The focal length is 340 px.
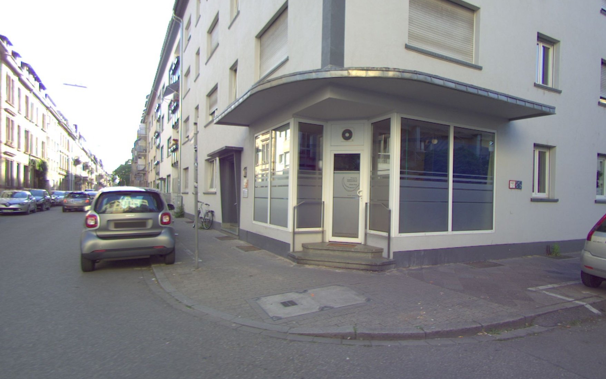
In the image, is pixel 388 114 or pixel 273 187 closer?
pixel 388 114

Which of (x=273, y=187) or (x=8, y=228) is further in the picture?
(x=8, y=228)

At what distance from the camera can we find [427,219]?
7.37m

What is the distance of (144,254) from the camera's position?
6.52m

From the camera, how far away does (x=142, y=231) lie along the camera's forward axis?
6.55 metres

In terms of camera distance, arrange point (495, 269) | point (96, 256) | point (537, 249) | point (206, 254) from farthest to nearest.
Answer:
point (537, 249) > point (206, 254) > point (495, 269) > point (96, 256)

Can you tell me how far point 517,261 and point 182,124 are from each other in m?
19.0

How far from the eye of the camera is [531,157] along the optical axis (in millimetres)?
9368

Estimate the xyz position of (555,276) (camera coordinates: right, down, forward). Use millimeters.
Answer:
(4745, 1571, 6296)

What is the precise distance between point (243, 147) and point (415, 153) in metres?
5.69

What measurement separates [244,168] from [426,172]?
16.9ft

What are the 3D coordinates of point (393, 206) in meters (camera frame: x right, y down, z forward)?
(1.82, 0.32, 6.81)

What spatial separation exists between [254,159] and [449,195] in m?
5.15

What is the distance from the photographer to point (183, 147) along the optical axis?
2014cm

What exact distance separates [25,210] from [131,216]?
64.8 feet

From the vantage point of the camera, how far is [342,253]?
23.0 feet

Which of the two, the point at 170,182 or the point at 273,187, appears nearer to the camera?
the point at 273,187

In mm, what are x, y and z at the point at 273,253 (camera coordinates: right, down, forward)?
(-681, 1431, 7859)

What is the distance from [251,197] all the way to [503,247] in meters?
6.68

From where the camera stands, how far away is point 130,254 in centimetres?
647

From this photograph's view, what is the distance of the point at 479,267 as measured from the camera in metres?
7.05

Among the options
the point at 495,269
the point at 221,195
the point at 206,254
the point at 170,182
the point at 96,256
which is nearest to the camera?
the point at 96,256

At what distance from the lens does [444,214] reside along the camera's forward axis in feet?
24.5
